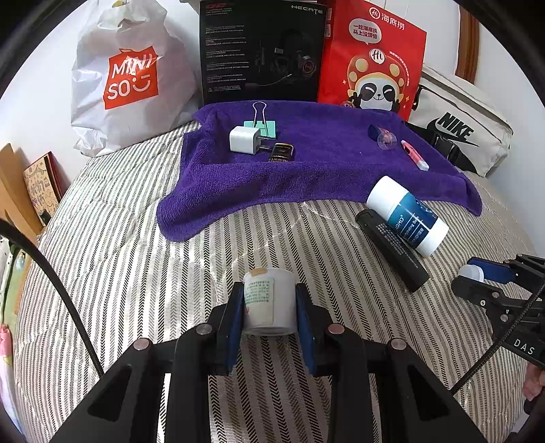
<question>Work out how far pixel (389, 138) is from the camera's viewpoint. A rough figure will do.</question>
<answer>10 in</answer>
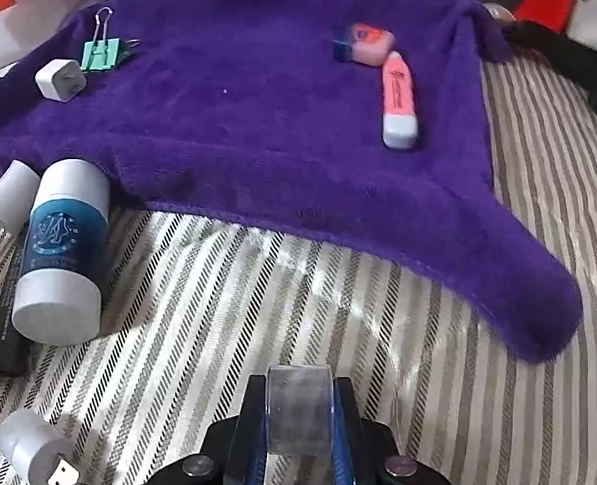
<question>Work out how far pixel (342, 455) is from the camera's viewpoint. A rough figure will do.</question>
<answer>3 in</answer>
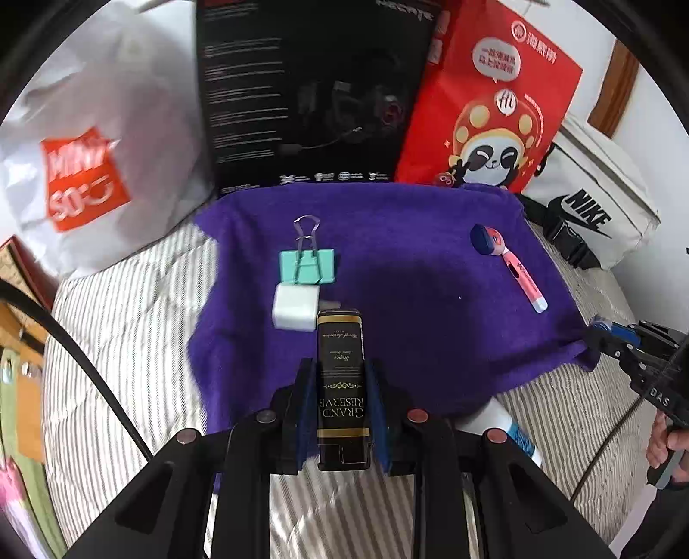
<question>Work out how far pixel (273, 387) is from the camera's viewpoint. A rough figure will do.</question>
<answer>6 in</answer>
